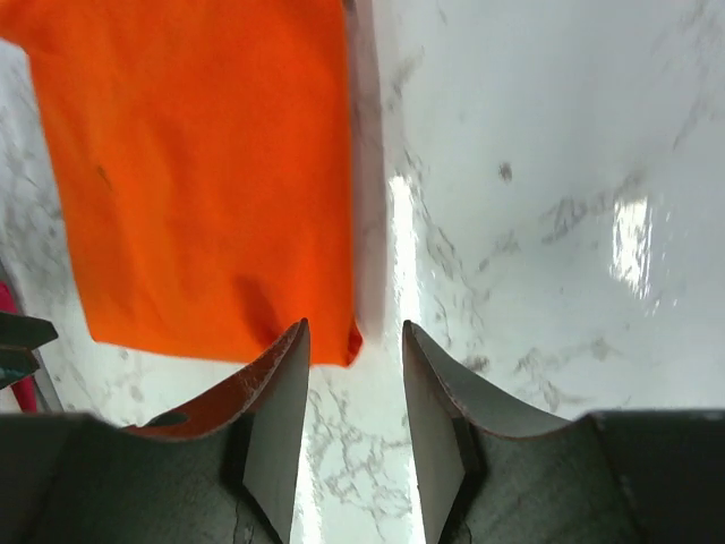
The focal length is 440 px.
- What distance is the orange shirt @ (204, 170) from the camera at?
- About 200 mm.
- What distance is pixel (126, 300) from the camera at?
- About 251 mm.
- What distance is pixel (164, 196) from the camera at?
- About 211 mm.
- What distance is pixel (23, 278) from the camera at?
- About 338 mm.
- What distance is pixel (397, 396) from the camera at?
- About 218 mm.
- What distance is pixel (462, 91) from the camera at?
- About 167 mm.
- How far from the camera would you say pixel (549, 154) is?
- The depth is 160 mm.
